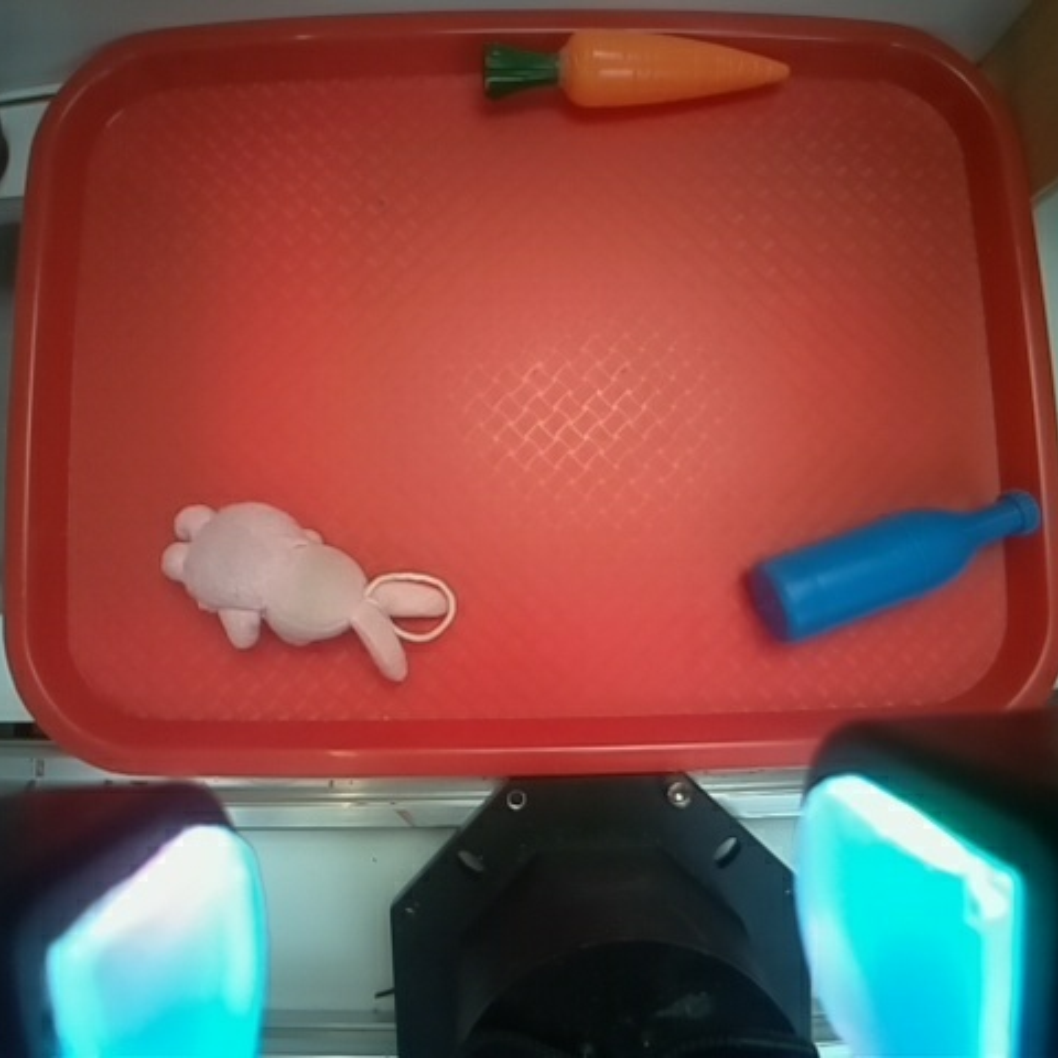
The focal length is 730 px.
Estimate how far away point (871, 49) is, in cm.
28.1
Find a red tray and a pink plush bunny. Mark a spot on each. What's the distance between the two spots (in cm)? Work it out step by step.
Red tray: at (525, 331), depth ≈ 28.5 cm
Pink plush bunny: at (294, 585), depth ≈ 25.7 cm
Difference across the image ≈ 12.7 cm
Depth difference = 28.5 − 25.7 = 2.8 cm
Straight-line distance = √(difference across the image² + depth difference²) = √(12.7² + 2.8²) = 13.0 cm
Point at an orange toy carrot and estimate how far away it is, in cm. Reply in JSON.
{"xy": [642, 69], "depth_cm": 27.4}
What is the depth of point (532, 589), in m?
0.277
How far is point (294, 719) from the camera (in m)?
0.271
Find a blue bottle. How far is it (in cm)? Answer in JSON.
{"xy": [887, 567], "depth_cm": 26.1}
